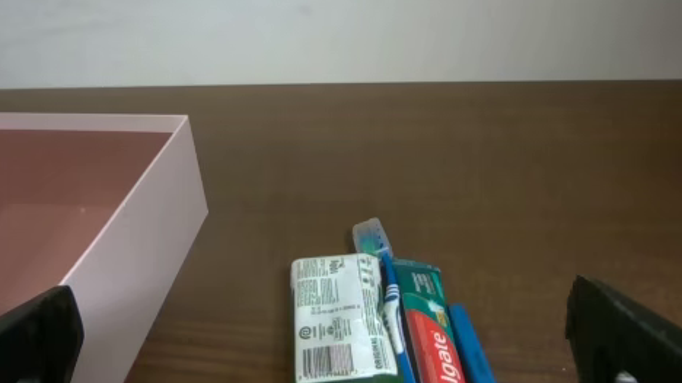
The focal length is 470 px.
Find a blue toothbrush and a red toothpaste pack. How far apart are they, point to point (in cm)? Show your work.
Blue toothbrush: at (370, 239), depth ≈ 34.5 cm
Red toothpaste pack: at (442, 377), depth ≈ 24.1 cm
Offset in the image plane ≈ 5.4 cm
Depth offset = 34.5 − 24.1 = 10.4 cm
Total distance = √(offset in the image plane² + depth offset²) = √(5.4² + 10.4²) = 11.7 cm
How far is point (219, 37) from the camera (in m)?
0.621
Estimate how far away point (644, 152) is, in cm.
44.7
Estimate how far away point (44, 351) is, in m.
0.082
